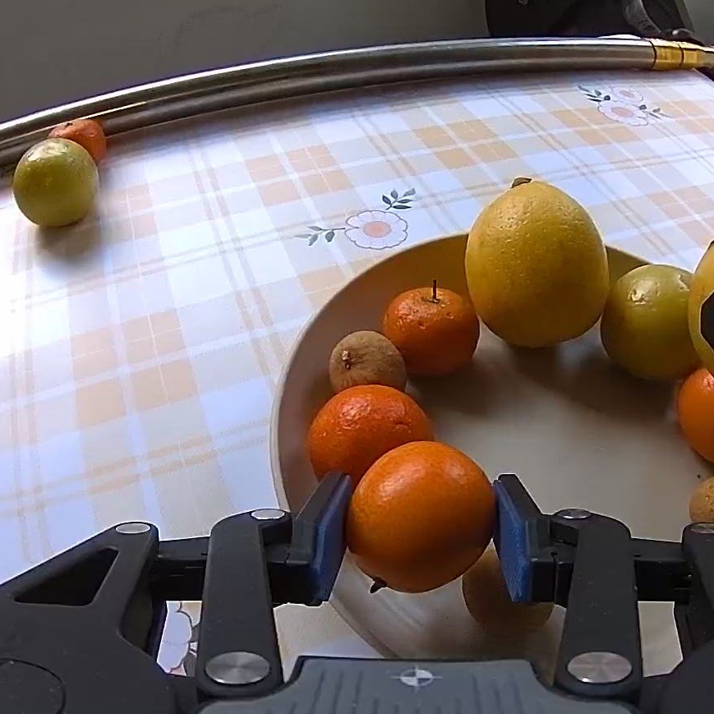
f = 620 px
estimated width of the yellow-green fruit located at (536,255): 0.060 m
the orange located at (422,507) span across: 0.031 m
deeper of the orange located at (422,507) and the yellow-green fruit located at (536,255): The yellow-green fruit
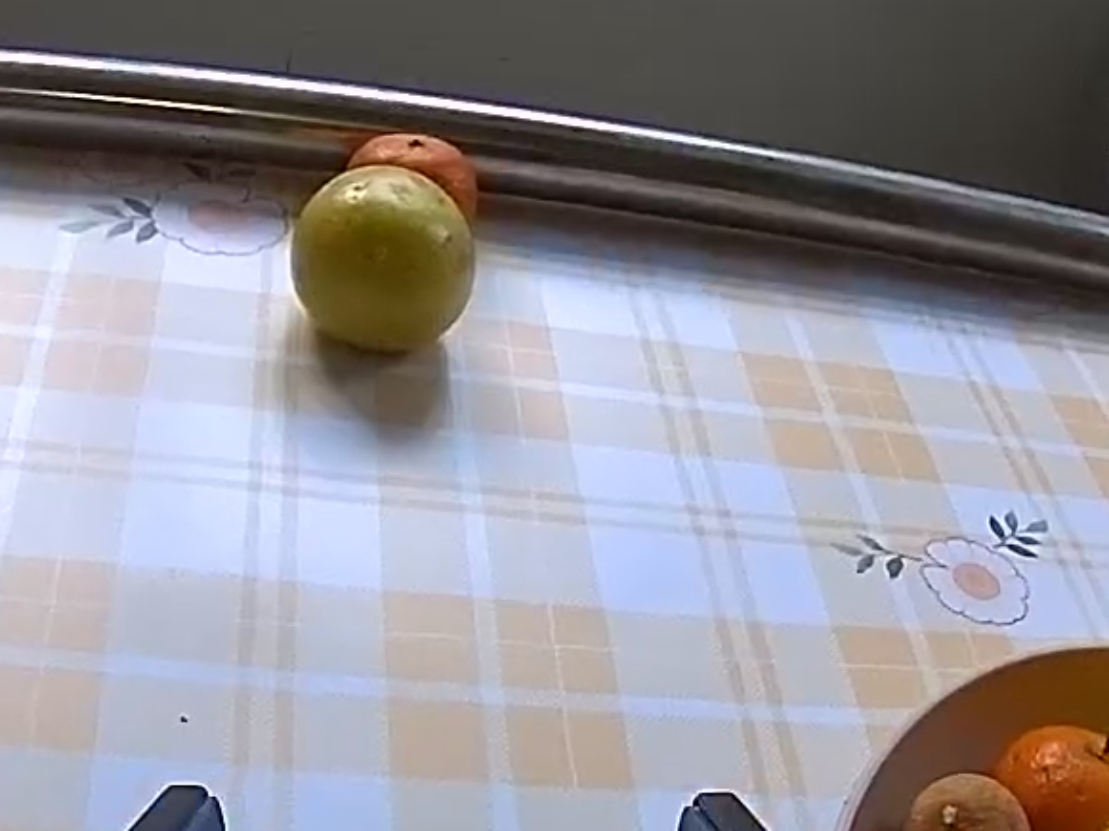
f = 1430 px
deeper of the orange located at (1079,782) and the yellow-green fruit located at (378,247): The yellow-green fruit
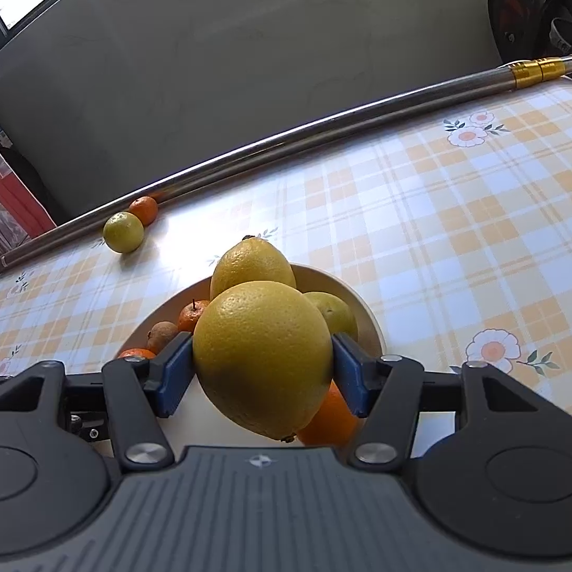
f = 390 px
deeper of the smaller orange located at (145,207) and the big yellow fruit located at (261,342): The smaller orange
